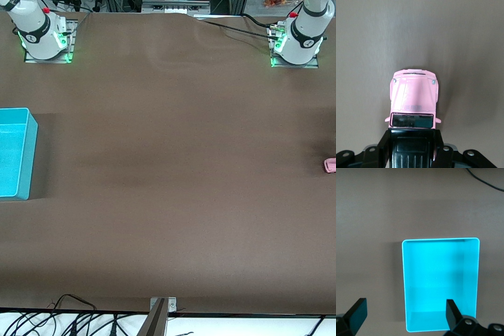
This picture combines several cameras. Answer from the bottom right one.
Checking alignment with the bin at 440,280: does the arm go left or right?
Right
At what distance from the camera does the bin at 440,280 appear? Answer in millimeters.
538 mm
